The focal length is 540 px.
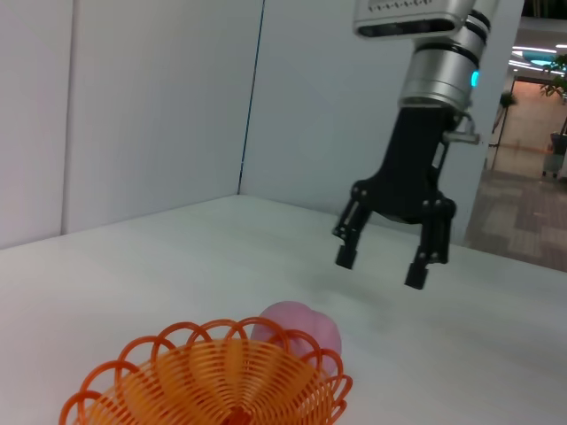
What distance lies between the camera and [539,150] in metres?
3.770

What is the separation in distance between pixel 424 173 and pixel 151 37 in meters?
0.422

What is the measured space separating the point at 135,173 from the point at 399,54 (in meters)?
0.466

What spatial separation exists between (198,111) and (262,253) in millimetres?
272

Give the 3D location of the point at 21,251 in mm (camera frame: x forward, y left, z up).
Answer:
(539, 253, -37)

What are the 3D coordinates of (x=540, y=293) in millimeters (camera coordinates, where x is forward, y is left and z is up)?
(675, -326, -98)

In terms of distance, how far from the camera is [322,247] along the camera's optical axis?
727mm

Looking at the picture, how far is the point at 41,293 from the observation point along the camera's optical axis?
0.454m

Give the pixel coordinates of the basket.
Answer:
(213,381)

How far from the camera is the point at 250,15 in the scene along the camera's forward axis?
2.941 ft

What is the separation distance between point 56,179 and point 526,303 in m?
0.549

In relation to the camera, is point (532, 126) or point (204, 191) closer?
point (204, 191)

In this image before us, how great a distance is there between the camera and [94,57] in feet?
1.977

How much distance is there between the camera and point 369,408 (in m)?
0.365

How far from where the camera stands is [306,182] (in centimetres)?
95.1

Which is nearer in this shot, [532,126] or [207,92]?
[207,92]

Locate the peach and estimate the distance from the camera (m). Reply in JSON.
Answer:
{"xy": [292, 313], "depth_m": 0.386}

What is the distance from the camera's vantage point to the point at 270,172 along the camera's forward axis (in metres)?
0.968

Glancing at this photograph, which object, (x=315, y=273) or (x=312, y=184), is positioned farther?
(x=312, y=184)
